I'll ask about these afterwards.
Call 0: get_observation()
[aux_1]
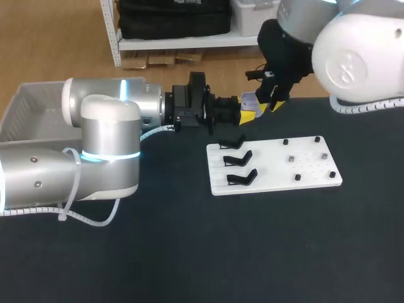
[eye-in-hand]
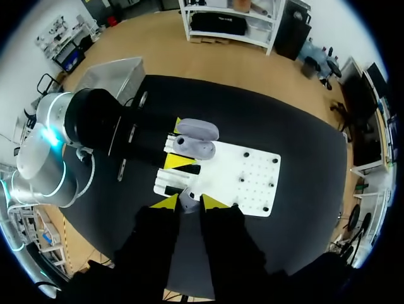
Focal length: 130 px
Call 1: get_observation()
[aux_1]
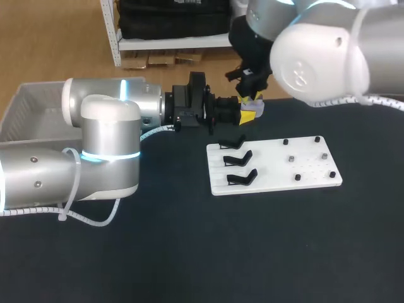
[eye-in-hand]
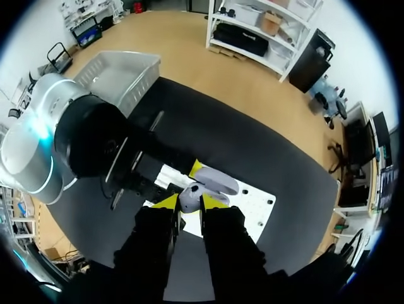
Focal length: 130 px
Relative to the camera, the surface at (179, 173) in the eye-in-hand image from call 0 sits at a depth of 31.2 centimetres.
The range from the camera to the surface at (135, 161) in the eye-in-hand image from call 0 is 33.6 centimetres.
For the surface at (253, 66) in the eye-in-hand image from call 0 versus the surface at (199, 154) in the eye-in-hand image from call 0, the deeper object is the surface at (253, 66) in the eye-in-hand image from call 0.
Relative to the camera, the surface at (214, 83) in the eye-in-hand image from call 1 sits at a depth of 131.7 centimetres.
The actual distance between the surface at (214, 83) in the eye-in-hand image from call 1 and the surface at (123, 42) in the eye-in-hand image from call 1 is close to 191.4 centimetres.
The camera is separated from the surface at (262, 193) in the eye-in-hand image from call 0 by 28.0 centimetres.
